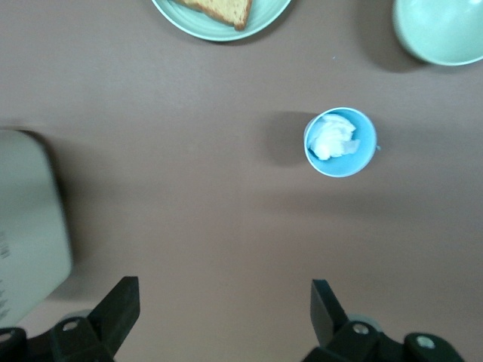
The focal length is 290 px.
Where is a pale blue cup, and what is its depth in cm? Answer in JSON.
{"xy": [343, 166], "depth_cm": 35.5}
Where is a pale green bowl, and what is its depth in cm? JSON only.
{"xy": [440, 32], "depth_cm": 34.9}
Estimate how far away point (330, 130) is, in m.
0.351
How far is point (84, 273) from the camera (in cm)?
48.6
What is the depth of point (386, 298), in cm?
46.0
